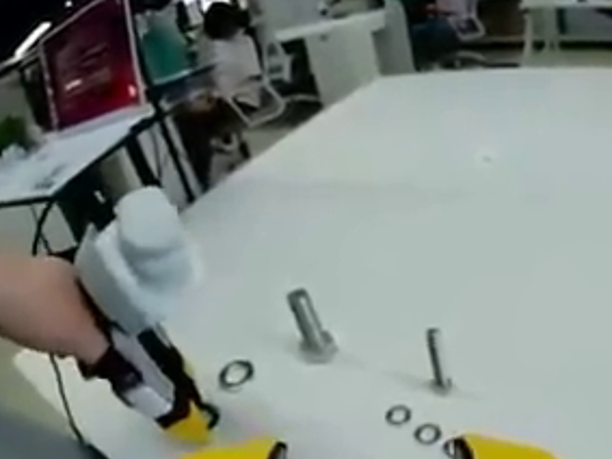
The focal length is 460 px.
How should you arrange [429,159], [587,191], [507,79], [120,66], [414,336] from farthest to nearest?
[507,79], [120,66], [429,159], [587,191], [414,336]

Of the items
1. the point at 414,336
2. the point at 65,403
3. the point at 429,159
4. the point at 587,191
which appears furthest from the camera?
the point at 429,159

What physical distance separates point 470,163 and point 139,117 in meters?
0.558

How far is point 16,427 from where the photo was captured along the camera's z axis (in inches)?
16.37

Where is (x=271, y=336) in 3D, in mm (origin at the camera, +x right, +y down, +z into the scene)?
(-35, 105, 441)

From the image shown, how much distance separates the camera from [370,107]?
1031 millimetres

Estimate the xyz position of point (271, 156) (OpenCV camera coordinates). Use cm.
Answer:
(-7.1, -14.6, 91.9)

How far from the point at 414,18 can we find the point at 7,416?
4044 millimetres

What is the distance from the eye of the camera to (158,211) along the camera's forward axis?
0.865 feet

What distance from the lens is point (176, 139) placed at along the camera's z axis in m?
2.400

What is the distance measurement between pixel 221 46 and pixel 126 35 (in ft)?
5.761

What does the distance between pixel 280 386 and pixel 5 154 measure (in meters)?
2.926

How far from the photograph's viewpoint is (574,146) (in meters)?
0.595

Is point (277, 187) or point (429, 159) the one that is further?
point (277, 187)

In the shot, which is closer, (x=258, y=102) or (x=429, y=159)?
(x=429, y=159)

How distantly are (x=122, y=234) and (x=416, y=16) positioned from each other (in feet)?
13.186

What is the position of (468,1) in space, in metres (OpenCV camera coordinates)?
(1.560, -2.291, 3.952)

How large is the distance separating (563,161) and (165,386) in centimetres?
56.6

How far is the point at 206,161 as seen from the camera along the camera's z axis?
2554mm

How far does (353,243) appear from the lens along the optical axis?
1.787 ft

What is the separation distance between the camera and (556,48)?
3.932 metres

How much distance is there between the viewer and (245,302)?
0.506 m

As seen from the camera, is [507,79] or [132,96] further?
[507,79]
